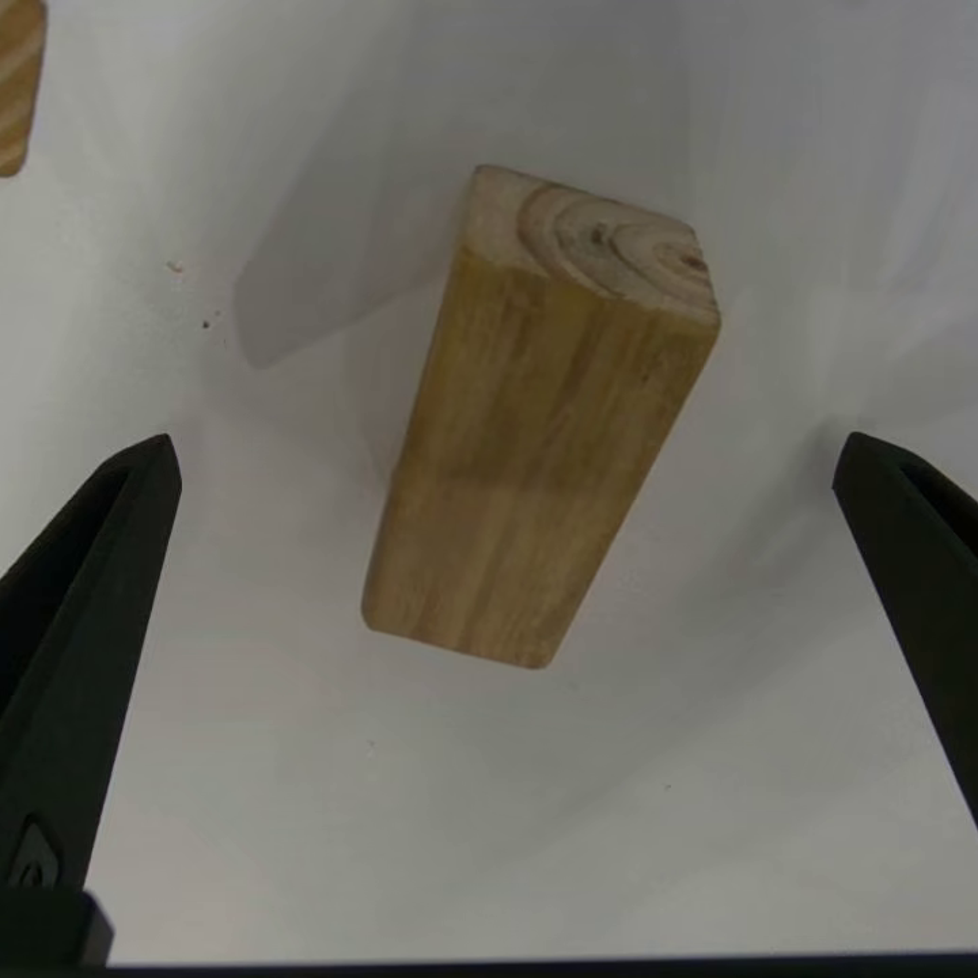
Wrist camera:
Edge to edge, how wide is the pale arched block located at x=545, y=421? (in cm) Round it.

3cm

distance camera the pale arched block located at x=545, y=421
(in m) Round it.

0.10m

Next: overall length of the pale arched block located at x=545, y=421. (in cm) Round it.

7cm

